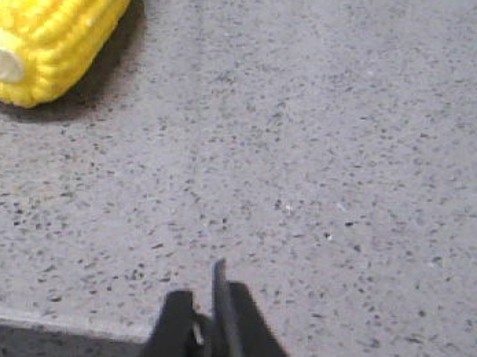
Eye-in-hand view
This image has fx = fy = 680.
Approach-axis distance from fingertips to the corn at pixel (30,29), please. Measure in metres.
0.145
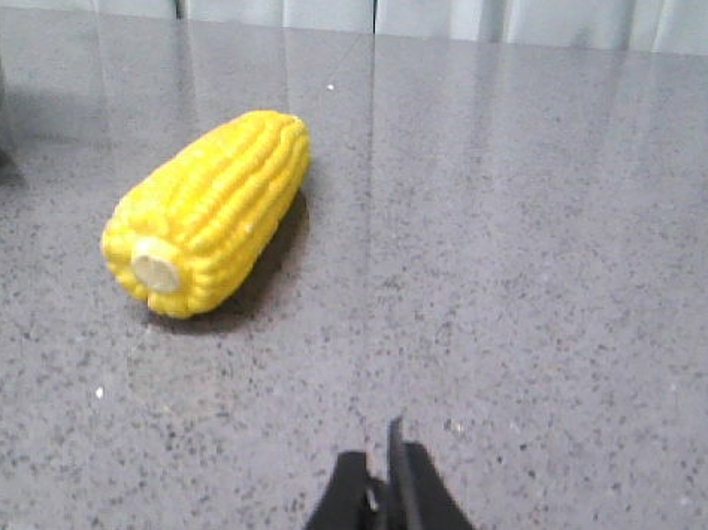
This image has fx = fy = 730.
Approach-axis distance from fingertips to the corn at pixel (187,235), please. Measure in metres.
0.145
